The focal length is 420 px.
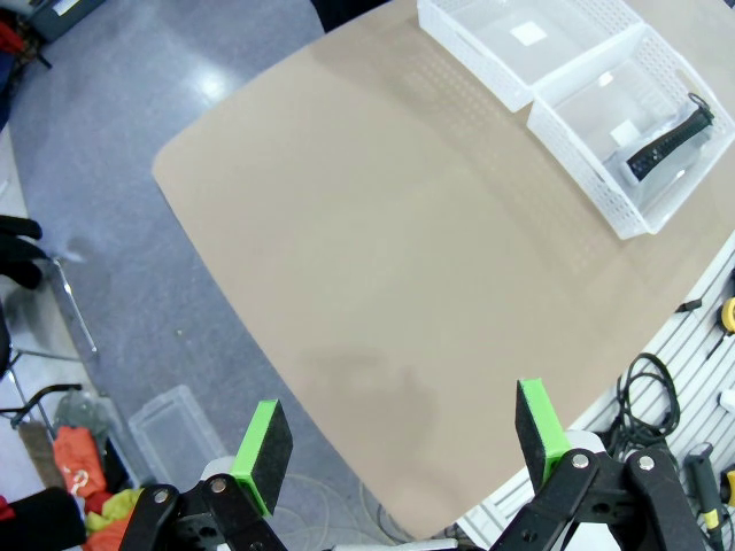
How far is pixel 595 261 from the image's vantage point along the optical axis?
459 mm

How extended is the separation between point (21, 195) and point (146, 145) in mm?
820

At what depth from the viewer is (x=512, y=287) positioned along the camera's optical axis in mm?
458

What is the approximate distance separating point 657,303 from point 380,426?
0.38 meters

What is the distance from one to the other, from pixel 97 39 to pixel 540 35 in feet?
7.66

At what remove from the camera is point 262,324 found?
464 millimetres

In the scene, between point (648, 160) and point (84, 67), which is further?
point (84, 67)

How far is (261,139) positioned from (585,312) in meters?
0.45

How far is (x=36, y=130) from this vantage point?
1.60m

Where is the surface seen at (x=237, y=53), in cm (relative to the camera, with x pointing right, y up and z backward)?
(-59.0, 101.3, -159.1)

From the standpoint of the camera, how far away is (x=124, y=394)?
1371 millimetres

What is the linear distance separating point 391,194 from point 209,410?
119.4 centimetres

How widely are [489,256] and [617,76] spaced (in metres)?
0.37

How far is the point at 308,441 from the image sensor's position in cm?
133.6

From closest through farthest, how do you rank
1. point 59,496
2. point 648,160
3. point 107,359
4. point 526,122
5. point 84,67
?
point 648,160 < point 526,122 < point 59,496 < point 107,359 < point 84,67

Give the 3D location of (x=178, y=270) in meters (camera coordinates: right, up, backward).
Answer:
(-0.714, 0.044, -1.444)

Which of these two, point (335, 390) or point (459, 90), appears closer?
point (335, 390)

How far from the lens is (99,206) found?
150.3 centimetres

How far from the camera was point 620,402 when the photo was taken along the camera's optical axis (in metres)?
0.53

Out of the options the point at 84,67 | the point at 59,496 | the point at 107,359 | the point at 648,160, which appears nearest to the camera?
the point at 648,160

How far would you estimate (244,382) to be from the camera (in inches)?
54.00

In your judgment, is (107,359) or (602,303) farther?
(107,359)

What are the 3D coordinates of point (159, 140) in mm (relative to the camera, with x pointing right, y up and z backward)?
(-891, 597, -1535)
